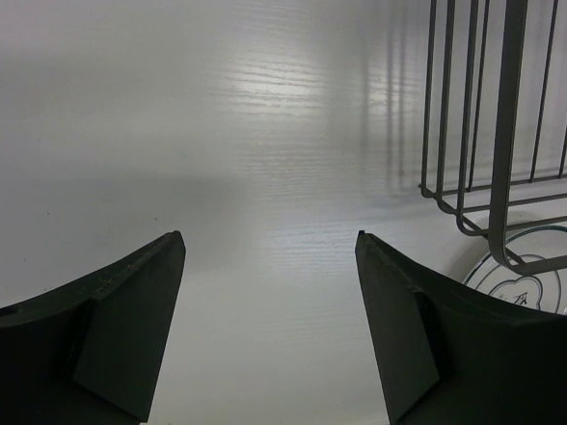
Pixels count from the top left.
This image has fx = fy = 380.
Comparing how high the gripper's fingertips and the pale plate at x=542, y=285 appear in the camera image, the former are higher.
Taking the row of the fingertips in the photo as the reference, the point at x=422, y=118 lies above it.
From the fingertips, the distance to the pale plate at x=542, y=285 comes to 33.5 centimetres.
